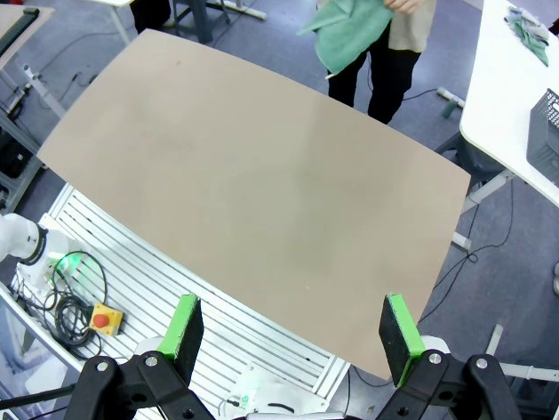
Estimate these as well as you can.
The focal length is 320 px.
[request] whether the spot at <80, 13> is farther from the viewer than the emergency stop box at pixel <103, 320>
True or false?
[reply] True
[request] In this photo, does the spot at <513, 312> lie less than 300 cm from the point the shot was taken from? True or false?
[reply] True
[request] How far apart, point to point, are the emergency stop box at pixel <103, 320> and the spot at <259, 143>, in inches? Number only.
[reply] 24.5
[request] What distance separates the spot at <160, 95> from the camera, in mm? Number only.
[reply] 877
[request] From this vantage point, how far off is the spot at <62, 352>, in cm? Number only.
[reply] 70.7
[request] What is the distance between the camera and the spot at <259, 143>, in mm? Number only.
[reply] 823
